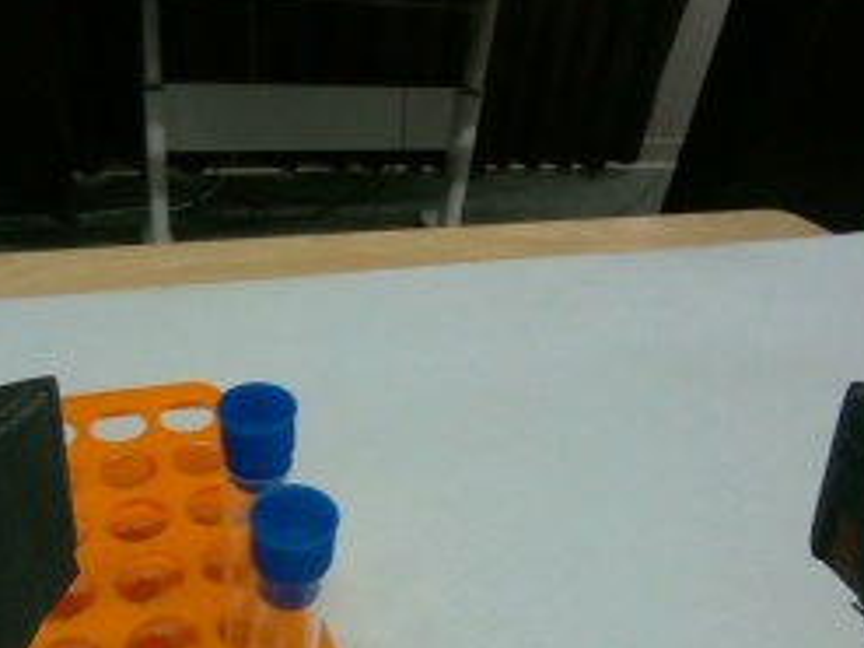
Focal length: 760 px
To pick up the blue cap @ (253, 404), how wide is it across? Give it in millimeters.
14 millimetres
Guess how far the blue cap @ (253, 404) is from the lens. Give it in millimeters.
156 millimetres
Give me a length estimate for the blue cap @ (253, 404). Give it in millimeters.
20 millimetres
